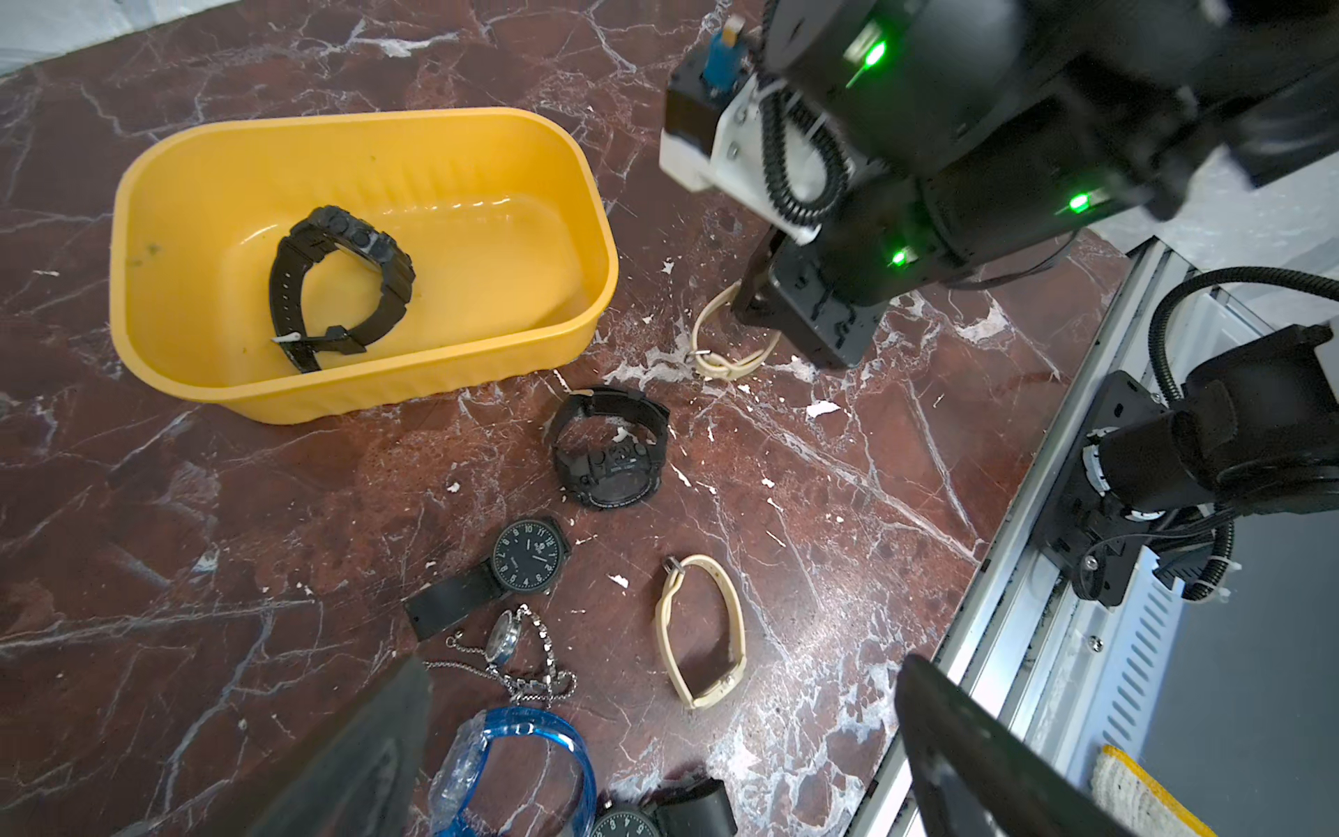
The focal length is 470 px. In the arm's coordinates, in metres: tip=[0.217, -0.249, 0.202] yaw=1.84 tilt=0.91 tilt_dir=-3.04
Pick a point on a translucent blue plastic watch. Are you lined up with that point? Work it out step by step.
Translucent blue plastic watch: pixel (509, 722)
Going straight down, the gripper lands at: (599, 657)
Error right in the picture ≈ -0.043 m
Error up in the picture ≈ -0.025 m
Picture right, in the arm's axes = (cos(yaw), sin(yaw)) = (cos(1.84), sin(1.84)) = (-0.266, 0.964)
Picture up, in the arm's axes = (-sin(yaw), cos(yaw)) = (-0.964, -0.266)
Move = error right × picture right + error up × picture up = -0.043 × (-0.266, 0.964) + (-0.025) × (-0.964, -0.266) = (0.036, -0.035) m
Target = tip + move = (0.217, -0.249) + (0.036, -0.035) = (0.253, -0.284) m
Length of the move = √(0.036² + (-0.035)²) = 0.050 m
Lined up (within 0.02 m)? 0.050 ≥ 0.02, so no
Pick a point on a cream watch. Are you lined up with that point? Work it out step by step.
Cream watch: pixel (676, 568)
Going straight down, the gripper lands at: (599, 657)
Error right in the picture ≈ 0.041 m
Error up in the picture ≈ 0.045 m
Picture right, in the arm's axes = (cos(yaw), sin(yaw)) = (cos(1.84), sin(1.84)) = (-0.266, 0.964)
Picture up, in the arm's axes = (-sin(yaw), cos(yaw)) = (-0.964, -0.266)
Move = error right × picture right + error up × picture up = 0.041 × (-0.266, 0.964) + 0.045 × (-0.964, -0.266) = (-0.054, 0.028) m
Target = tip + move = (0.217, -0.249) + (-0.054, 0.028) = (0.163, -0.221) m
Length of the move = √((-0.054)² + 0.028²) = 0.061 m
Lined up (within 0.02 m)? 0.061 ≥ 0.02, so no
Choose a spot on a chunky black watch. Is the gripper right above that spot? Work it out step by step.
Chunky black watch: pixel (328, 231)
Going straight down, the gripper lands at: (599, 657)
Error right in the picture ≈ -0.170 m
Error up in the picture ≈ 0.210 m
Picture right, in the arm's axes = (cos(yaw), sin(yaw)) = (cos(1.84), sin(1.84)) = (-0.266, 0.964)
Picture up, in the arm's axes = (-sin(yaw), cos(yaw)) = (-0.964, -0.266)
Move = error right × picture right + error up × picture up = -0.170 × (-0.266, 0.964) + 0.210 × (-0.964, -0.266) = (-0.157, -0.220) m
Target = tip + move = (0.217, -0.249) + (-0.157, -0.220) = (0.060, -0.469) m
Length of the move = √((-0.157)² + (-0.220)²) = 0.270 m
Lined up (within 0.02 m)? 0.270 ≥ 0.02, so no
